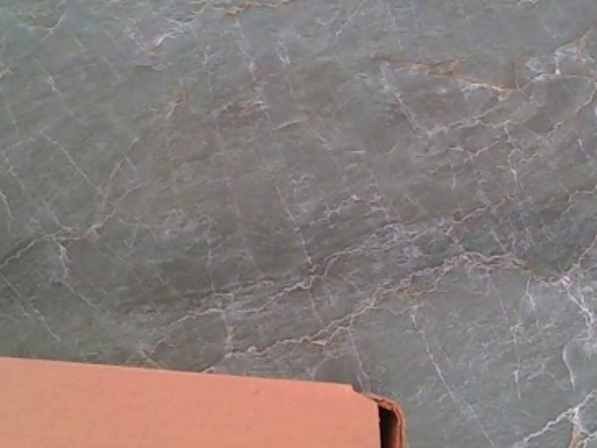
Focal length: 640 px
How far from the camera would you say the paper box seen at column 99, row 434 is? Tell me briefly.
I'd say 8.8 centimetres.
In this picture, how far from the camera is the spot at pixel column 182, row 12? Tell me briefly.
The depth is 24.6 centimetres.
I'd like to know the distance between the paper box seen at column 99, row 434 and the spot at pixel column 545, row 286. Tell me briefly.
Around 16.3 centimetres.
